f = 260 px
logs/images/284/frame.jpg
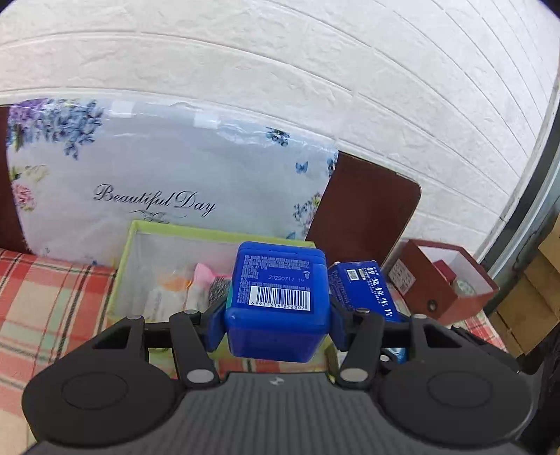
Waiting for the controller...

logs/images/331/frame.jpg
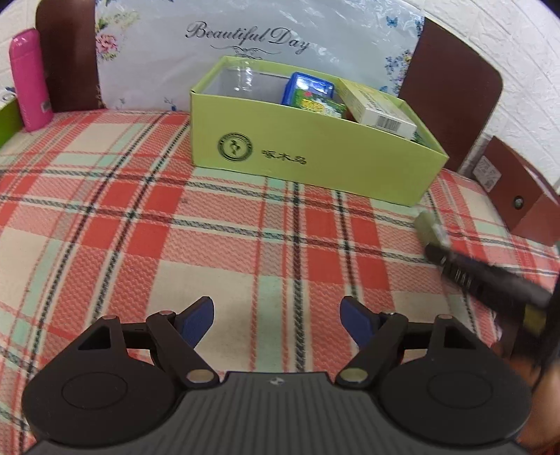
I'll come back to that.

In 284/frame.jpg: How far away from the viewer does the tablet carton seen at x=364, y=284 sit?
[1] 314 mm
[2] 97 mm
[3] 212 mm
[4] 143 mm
[3] 212 mm
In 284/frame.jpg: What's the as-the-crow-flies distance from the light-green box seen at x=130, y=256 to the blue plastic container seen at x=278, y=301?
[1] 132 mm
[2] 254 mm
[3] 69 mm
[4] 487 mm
[2] 254 mm
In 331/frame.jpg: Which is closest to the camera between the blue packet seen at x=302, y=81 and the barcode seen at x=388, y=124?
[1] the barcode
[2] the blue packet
[1] the barcode
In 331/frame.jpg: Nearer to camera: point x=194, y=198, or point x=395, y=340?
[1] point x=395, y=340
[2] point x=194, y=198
[1] point x=395, y=340
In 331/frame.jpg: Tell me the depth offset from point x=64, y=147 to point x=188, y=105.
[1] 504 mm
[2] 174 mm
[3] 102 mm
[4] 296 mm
[3] 102 mm
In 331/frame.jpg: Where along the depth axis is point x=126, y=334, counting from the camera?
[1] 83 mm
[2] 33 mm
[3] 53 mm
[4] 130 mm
[1] 83 mm
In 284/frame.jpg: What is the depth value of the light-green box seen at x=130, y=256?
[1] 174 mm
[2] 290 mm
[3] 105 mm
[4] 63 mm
[2] 290 mm
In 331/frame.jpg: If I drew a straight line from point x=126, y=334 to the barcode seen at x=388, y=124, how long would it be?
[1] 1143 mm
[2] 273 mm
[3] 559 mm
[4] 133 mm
[2] 273 mm
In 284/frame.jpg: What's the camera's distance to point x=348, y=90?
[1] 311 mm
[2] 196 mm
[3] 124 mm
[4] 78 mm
[1] 311 mm
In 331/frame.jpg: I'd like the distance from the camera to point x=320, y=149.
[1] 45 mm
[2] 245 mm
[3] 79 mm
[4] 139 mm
[2] 245 mm
